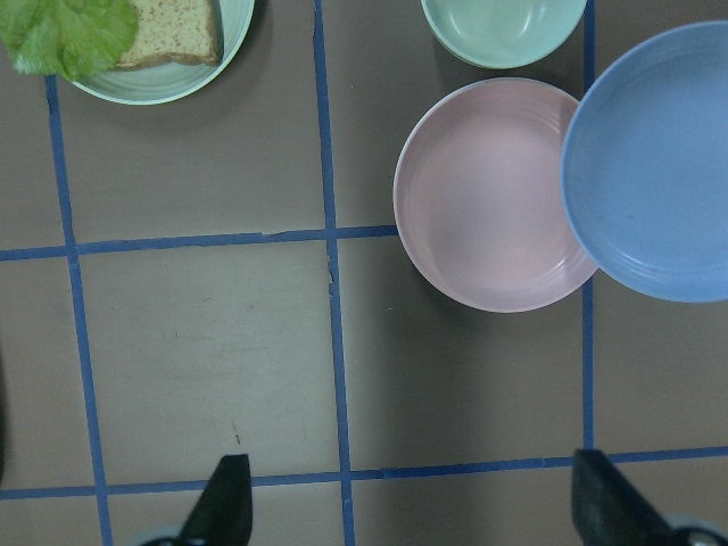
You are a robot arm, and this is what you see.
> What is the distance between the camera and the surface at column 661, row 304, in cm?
50.7
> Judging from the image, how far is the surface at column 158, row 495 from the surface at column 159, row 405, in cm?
9.3
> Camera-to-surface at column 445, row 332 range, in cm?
50.7
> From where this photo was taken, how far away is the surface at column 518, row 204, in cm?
48.7
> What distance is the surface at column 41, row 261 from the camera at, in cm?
48.9
